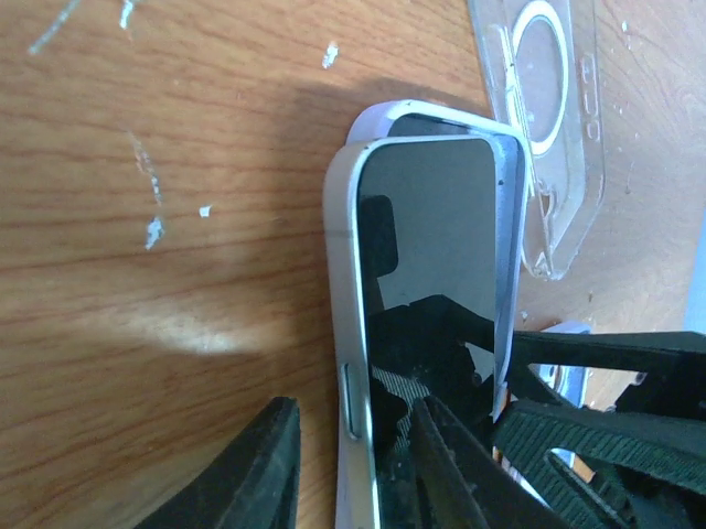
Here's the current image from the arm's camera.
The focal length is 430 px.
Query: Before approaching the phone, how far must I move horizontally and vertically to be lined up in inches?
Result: right: 0.5 in; up: 1.4 in
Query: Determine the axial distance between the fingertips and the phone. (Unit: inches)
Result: 0.7 in
